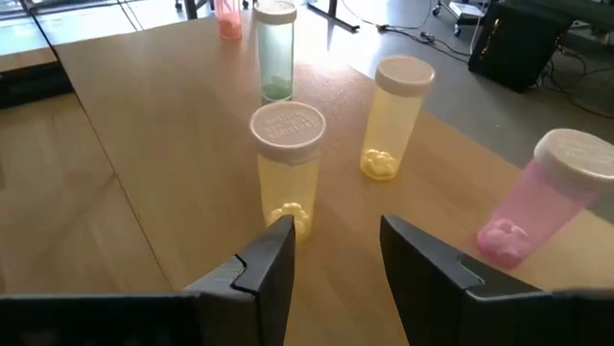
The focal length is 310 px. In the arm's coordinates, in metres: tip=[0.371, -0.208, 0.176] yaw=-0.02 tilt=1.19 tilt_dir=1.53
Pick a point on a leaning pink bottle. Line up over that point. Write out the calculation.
Leaning pink bottle: pixel (537, 200)
Spot straight below the gripper: (332, 282)
Gap right in the picture ~ 0.080 m
Gap up in the picture ~ 0.016 m
Picture right, in the arm's axes = (cos(yaw), sin(yaw)) = (cos(-0.02), sin(-0.02)) = (1.000, -0.020)
Picture up, in the arm's axes = (-sin(yaw), cos(yaw)) = (0.020, 1.000)
Move = gap right * picture right + gap up * picture up = 0.080 * (1.000, -0.020) + 0.016 * (0.020, 1.000) = (0.080, 0.014) m
Target = tip + move = (0.371, -0.208) + (0.080, 0.014) = (0.451, -0.194) m
Distance to move = sqrt(0.080**2 + 0.014**2) = 0.081 m
Lined up before the move (within 0.02 m)? 0.081 >= 0.02, so no
